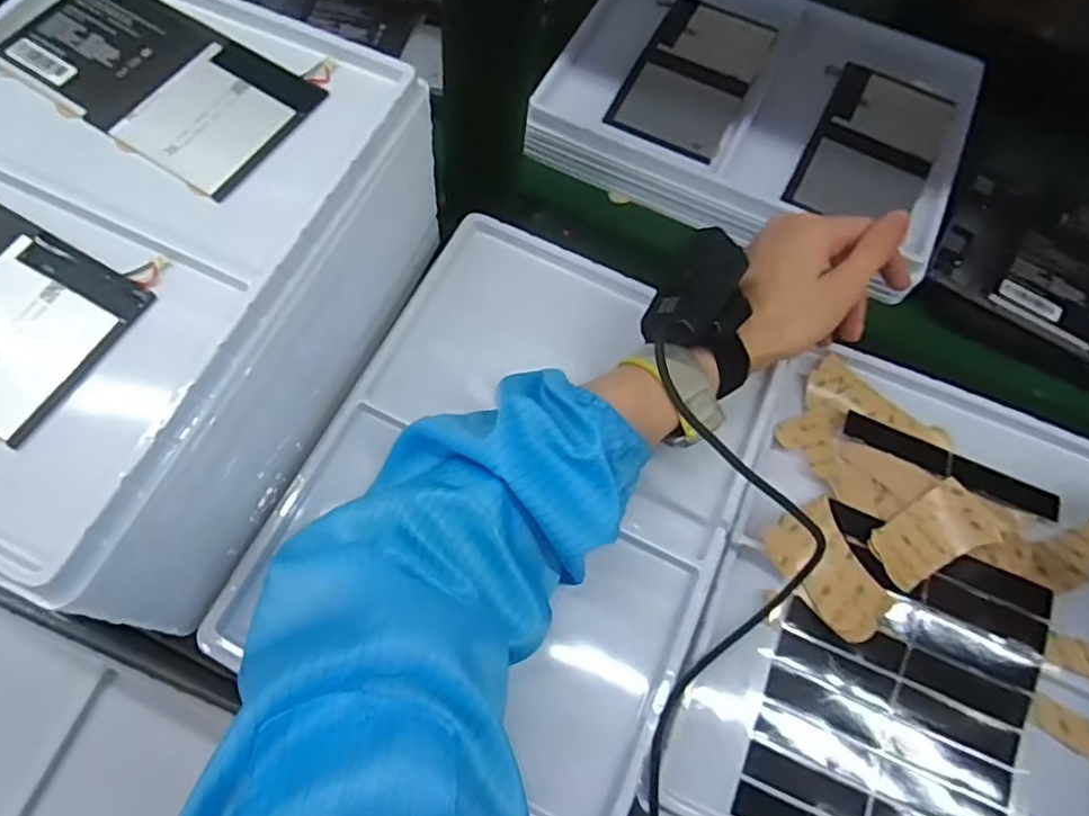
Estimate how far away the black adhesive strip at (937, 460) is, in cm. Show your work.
Endpoints: (844, 423), (1059, 512)
Actual size ≈ 15.2 cm
Apparent size = √((1059 − 844)² + (512 − 423)²) = 233 px
Focal length ≈ 680 px
Distance from the camera = focal length × actual size ÷ apparent size = 680 × 15.2 ÷ 233 = 44.4 cm
